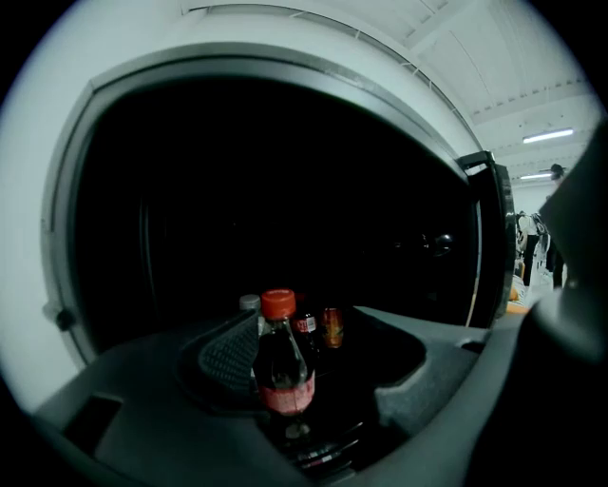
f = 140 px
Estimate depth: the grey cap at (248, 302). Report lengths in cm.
About 24.0 cm.
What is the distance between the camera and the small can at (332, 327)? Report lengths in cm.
The depth is 33.5 cm.
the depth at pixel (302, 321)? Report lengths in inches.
It's roughly 12.4 in from the lens.
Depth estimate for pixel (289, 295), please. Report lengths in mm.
112 mm from the camera.
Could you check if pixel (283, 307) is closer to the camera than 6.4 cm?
No.
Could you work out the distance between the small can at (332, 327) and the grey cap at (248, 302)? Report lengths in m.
My estimate is 0.225 m.
